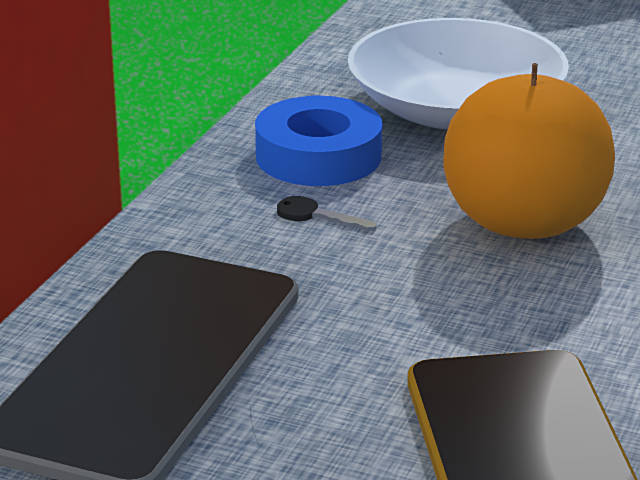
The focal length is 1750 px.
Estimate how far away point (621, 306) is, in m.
0.766
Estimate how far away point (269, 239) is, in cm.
81.6
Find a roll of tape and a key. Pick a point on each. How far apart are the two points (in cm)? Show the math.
Roll of tape: pixel (318, 140), depth ≈ 86.3 cm
Key: pixel (311, 210), depth ≈ 83.4 cm
Gap across the image ≈ 3.5 cm
Depth gap = 86.3 - 83.4 = 2.9 cm
Distance = sqrt(gap across the image^2 + depth gap^2) = sqrt(3.5^2 + 2.9^2) = 4.5 cm
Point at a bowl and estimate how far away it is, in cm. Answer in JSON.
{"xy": [446, 64], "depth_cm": 96.9}
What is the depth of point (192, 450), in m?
0.675
